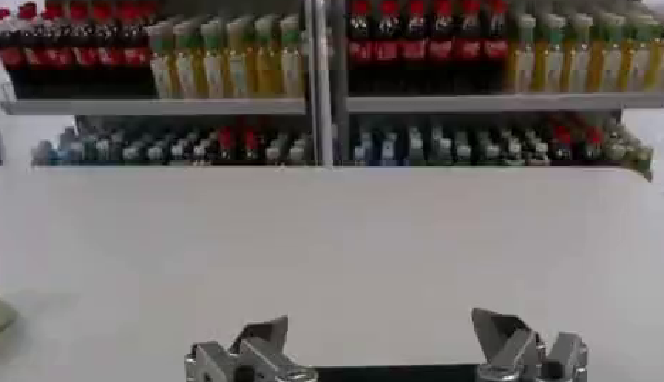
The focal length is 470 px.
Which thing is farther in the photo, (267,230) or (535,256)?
(267,230)

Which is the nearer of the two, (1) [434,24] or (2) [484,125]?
(1) [434,24]

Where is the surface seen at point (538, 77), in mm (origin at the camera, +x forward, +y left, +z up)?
(1234, -552, 303)

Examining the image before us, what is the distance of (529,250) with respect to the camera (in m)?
0.42

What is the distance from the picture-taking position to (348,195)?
555 millimetres

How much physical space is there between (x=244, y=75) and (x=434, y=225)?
984 millimetres

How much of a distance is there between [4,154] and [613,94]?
241.6cm

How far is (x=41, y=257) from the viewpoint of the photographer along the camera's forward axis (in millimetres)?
461

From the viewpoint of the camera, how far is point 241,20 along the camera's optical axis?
1330 millimetres

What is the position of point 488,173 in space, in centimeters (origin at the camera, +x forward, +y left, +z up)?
(59.5, -20.3, 2.2)

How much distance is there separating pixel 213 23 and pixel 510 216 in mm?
1087

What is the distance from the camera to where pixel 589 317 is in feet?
1.08

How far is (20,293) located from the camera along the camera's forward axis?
0.41 meters

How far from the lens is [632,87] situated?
120.6 cm

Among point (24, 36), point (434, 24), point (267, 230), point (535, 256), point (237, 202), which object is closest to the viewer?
point (535, 256)

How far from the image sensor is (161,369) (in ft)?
1.02

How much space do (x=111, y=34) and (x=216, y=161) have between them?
42.6 cm

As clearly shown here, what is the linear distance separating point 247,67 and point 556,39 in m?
0.82

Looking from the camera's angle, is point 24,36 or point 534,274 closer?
point 534,274

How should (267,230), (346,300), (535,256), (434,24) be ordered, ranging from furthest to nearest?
(434,24), (267,230), (535,256), (346,300)

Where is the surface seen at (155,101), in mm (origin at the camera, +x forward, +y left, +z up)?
(1359, 483, 243)

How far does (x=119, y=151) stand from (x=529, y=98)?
1191 millimetres

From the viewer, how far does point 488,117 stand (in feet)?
4.88
